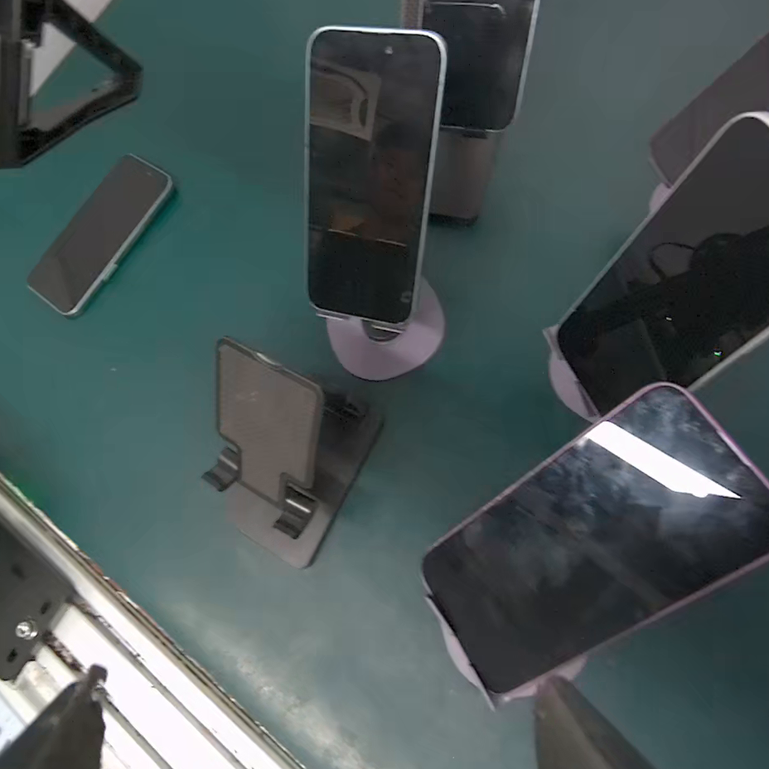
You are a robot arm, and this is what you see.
I'm curious how long the purple-edged phone at [645, 515] is. Measure in cm.
14 centimeters.
how far away is the purple-edged phone at [645, 515] from the camera in this shot
Measure in cm.
23 centimeters.
